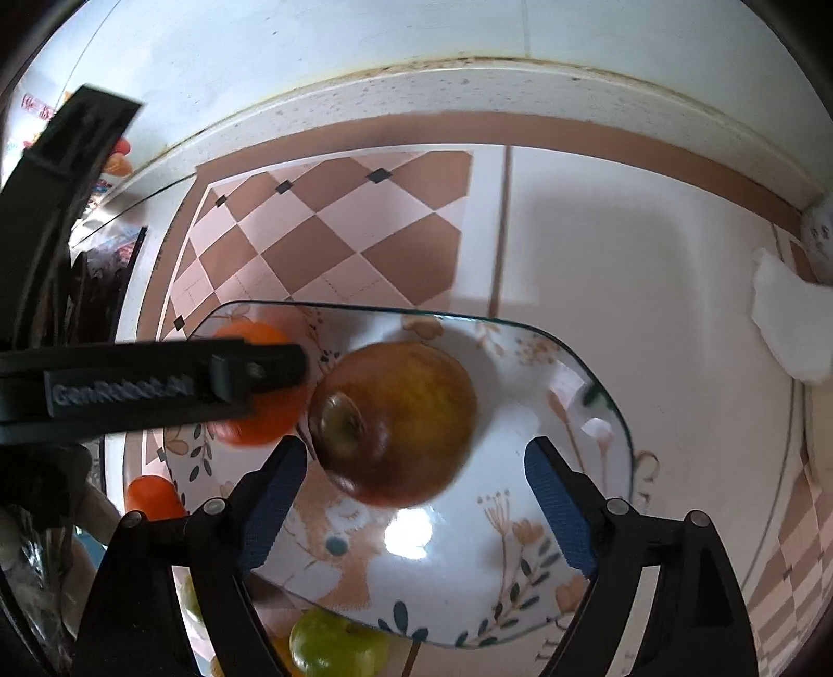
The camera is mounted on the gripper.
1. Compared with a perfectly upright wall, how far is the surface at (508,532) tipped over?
87°.
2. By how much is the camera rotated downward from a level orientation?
71°.
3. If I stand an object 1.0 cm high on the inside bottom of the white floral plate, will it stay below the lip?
Yes.
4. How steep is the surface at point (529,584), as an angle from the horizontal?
36°.
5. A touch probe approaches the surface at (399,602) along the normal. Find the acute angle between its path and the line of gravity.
40°.
